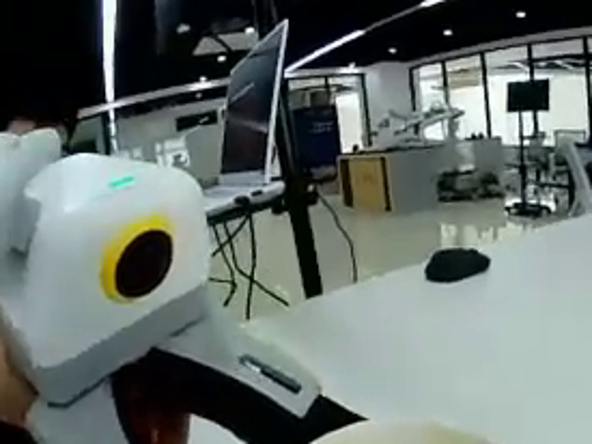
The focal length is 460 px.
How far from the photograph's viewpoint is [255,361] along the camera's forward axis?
176 mm

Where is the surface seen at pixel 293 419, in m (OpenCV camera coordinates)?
(-0.002, 0.073, 0.160)

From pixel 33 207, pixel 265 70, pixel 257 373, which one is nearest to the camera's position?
pixel 33 207

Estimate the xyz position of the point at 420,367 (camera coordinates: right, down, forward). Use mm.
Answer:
(113, 132, 389)

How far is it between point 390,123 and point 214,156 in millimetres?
2194

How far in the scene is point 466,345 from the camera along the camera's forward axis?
0.412m

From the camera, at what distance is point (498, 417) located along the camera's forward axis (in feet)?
0.952

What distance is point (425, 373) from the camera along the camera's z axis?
37.5cm

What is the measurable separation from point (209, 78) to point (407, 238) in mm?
3692

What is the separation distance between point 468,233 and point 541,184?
4.405ft

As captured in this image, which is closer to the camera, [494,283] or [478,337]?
[478,337]

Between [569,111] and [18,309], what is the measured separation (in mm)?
5846

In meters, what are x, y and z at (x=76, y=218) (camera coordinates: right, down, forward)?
(-0.063, -0.004, 0.121)

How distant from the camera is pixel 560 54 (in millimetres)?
4705

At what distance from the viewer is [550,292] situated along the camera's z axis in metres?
0.503

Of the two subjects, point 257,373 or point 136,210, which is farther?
point 257,373

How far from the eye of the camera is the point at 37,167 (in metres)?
0.134

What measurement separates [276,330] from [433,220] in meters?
4.268

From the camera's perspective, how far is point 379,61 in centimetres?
598.8

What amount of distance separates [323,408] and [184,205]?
9.2 cm

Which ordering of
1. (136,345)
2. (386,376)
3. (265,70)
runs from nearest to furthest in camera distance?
(136,345), (386,376), (265,70)

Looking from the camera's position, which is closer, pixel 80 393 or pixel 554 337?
pixel 80 393

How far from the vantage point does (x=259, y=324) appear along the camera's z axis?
1.879 ft
